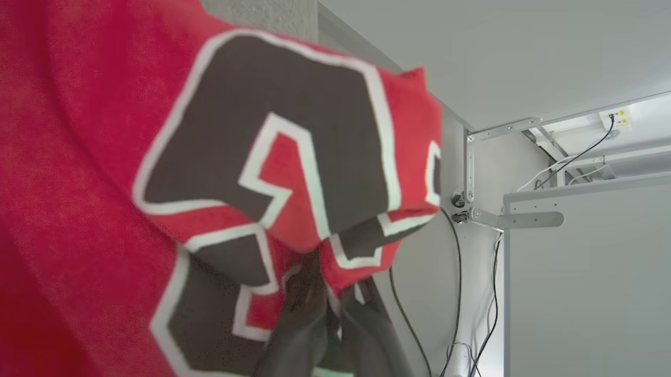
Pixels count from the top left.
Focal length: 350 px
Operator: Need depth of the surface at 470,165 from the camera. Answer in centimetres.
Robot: 94cm
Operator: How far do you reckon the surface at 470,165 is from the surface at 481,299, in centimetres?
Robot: 36cm
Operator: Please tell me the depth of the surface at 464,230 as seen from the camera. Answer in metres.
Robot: 0.94m
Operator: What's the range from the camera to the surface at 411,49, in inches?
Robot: 27in
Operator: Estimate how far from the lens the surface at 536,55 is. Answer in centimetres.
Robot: 67cm
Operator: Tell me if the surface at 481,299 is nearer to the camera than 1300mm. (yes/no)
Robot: Yes
